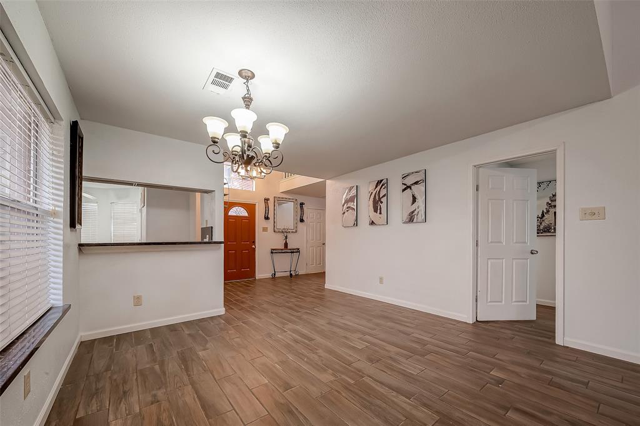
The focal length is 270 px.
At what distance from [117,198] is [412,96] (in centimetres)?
562

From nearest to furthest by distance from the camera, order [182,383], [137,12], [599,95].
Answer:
[137,12] → [182,383] → [599,95]

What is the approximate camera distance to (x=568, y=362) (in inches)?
92.4

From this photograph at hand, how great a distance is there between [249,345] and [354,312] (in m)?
1.69

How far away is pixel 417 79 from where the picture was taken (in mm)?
2162

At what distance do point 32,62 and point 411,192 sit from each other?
4023mm

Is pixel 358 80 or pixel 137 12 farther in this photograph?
pixel 358 80

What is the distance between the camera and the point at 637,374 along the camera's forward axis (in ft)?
7.00

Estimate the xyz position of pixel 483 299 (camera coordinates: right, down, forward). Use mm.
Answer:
(2091, 1107, 3477)

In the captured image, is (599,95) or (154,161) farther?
(154,161)

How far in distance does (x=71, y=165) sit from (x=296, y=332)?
2640mm

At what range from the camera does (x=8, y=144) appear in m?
1.27

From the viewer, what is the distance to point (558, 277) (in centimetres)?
277

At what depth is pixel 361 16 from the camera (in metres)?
1.55

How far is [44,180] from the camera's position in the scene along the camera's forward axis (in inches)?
72.1

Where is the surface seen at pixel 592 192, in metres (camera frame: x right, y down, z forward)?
(2.58, -0.19, 2.57)

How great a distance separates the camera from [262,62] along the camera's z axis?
1937mm

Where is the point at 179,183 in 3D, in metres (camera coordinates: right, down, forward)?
(-1.83, -0.38, 3.55)

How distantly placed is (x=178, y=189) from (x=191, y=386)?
2495mm

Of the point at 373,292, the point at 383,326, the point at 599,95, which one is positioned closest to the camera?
the point at 599,95

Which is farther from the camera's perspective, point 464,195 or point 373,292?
point 373,292

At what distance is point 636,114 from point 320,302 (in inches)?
163

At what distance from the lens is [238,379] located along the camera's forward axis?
2.08 meters
